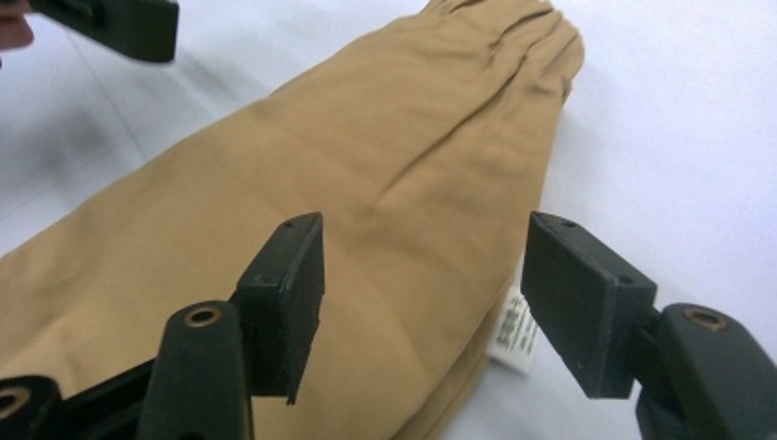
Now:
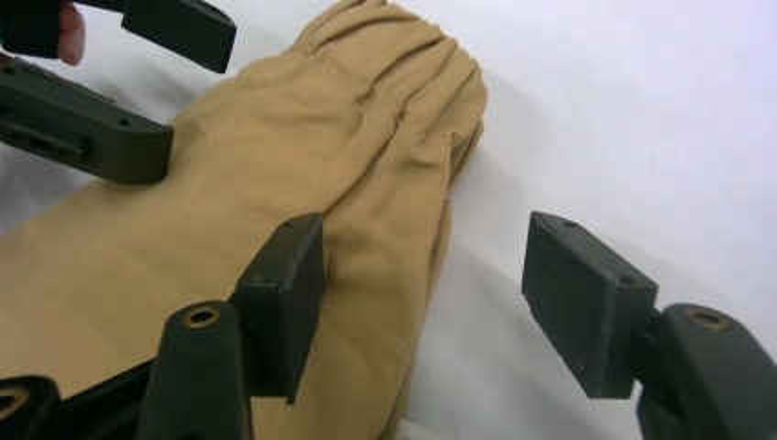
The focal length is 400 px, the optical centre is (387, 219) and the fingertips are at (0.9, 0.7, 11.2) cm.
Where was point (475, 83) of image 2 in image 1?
[577, 44]
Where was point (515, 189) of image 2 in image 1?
[591, 138]
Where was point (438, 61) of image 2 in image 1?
[550, 25]
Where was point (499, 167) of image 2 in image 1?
[578, 121]
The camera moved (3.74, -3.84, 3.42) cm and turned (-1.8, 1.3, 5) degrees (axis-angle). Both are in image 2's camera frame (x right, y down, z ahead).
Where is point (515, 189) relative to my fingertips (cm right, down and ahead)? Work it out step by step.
In image 1: (591, 138)
Lens distortion: small
Corrected for the turn = (591, 138) rotated by (1.8, -1.3, -5) degrees = (573, 109)
Disparity in y = 109 - 189 = -80 px
Pixels from centre = 109 - 219 = -110 px
Depth = (focal length · move down - pixels from centre · move ahead) / disparity = (400 · (-3.84) - (-110) · 3.42) / (-80) = (-1536 - (-376.2)) / (-80) = -1159.8 / (-80) = 14.5 cm
Right of the camera = (x - centre x) · depth / focal length = (515 - 387) · 14.5 / 400 = 4.6 cm
Down from the camera = (y - centre y) · depth / focal length = (189 - 219) · 14.5 / 400 = -1.1 cm
Offset = (right, down, depth) - fingertips = (4.6, -1.1, 14.5) - (0.9, 0.7, 11.2) = (3.7, -1.8, 3.3) cm
If I closed now, would that point be between the fingertips? no
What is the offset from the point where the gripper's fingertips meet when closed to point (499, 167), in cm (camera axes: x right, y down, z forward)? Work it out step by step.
In image 1: (578, 121)
Lens distortion: small
Corrected for the turn = (578, 121) rotated by (1.8, -1.3, -5) degrees = (559, 93)
Disparity in y = 93 - 167 = -74 px
Pixels from centre = 93 - 219 = -126 px
Depth = (focal length · move down - pixels from centre · move ahead) / disparity = (400 · (-3.84) - (-126) · 3.42) / (-74) = (-1536 - (-430.92)) / (-74) = -1105.08 / (-74) = 14.9 cm
Right of the camera = (x - centre x) · depth / focal length = (499 - 387) · 14.9 / 400 = 4.2 cm
Down from the camera = (y - centre y) · depth / focal length = (167 - 219) · 14.9 / 400 = -1.9 cm
Offset = (right, down, depth) - fingertips = (4.2, -1.9, 14.9) - (0.9, 0.7, 11.2) = (3.3, -2.6, 3.7) cm
If I closed now, would that point be between the fingertips? no
